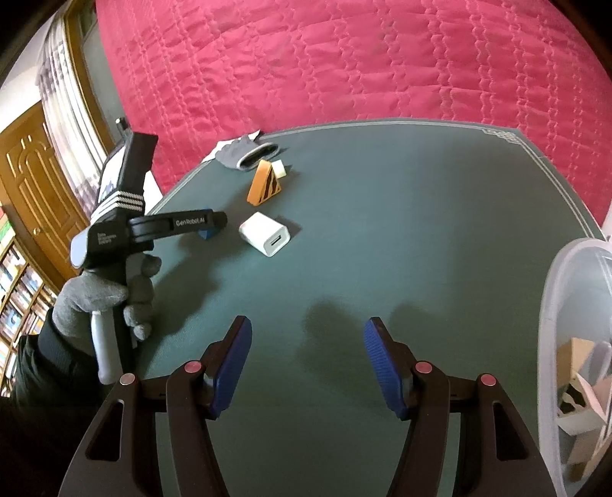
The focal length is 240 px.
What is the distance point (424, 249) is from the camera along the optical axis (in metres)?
0.177

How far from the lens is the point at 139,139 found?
0.143m

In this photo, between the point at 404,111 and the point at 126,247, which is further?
the point at 404,111

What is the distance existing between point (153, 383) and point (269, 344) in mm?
97

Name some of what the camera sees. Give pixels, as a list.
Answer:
- clear plastic bin (551, 306)
- blue block (207, 234)

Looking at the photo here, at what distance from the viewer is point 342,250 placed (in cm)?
20.1

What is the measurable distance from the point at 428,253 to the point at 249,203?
0.741ft

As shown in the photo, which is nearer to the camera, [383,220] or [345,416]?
[345,416]

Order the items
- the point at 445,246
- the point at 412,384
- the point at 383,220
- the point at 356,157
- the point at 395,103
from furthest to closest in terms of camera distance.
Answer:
the point at 395,103 → the point at 356,157 → the point at 383,220 → the point at 445,246 → the point at 412,384

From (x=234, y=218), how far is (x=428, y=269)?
229 millimetres

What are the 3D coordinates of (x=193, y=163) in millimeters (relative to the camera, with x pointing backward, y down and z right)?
(-675, -314, -375)

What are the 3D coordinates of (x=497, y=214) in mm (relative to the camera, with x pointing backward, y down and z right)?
(-177, -45, 191)

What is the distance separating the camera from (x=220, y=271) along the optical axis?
0.223 metres

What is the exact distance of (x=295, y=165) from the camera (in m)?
0.349

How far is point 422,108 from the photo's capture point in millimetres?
387

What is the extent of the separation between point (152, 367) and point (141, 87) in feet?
2.838

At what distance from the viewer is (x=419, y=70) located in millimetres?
327

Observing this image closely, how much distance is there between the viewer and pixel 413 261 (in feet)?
0.564
